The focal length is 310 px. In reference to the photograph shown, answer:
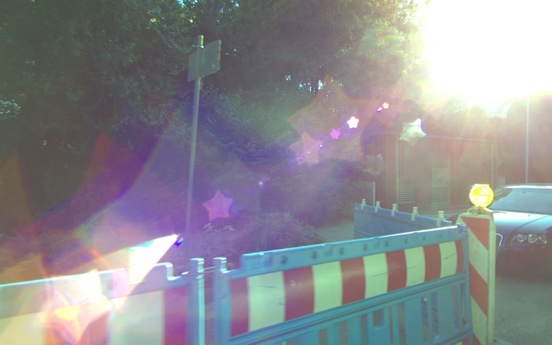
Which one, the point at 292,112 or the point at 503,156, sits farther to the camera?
the point at 503,156

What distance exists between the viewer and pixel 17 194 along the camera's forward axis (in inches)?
265

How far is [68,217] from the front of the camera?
693 cm

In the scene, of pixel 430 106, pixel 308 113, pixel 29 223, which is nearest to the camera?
pixel 29 223

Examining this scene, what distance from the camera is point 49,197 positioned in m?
6.93

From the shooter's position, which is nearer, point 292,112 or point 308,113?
point 292,112

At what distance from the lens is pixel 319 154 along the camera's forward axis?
9.29m

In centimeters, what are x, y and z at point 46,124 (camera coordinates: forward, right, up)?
(572, -418, 85)

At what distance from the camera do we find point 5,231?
6.42m

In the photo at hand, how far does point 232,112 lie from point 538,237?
6.96 m

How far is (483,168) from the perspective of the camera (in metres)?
14.6

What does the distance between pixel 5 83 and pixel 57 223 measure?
2914 millimetres

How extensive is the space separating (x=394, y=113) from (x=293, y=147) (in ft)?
22.1

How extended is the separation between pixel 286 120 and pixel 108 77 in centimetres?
502

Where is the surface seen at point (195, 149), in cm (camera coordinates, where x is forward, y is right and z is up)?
(892, -230, 63)

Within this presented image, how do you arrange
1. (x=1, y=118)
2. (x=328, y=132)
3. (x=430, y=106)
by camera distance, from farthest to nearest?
(x=430, y=106) → (x=328, y=132) → (x=1, y=118)

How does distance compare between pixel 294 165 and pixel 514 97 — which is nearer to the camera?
pixel 294 165

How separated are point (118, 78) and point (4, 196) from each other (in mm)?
3588

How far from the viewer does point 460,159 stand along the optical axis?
13.6 metres

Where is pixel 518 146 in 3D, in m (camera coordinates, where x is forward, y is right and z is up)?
(17.97, 14.11, 1.47)

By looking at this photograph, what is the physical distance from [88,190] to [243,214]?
353 cm

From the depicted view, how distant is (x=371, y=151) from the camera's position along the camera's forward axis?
11.4 metres

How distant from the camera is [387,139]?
11076 mm
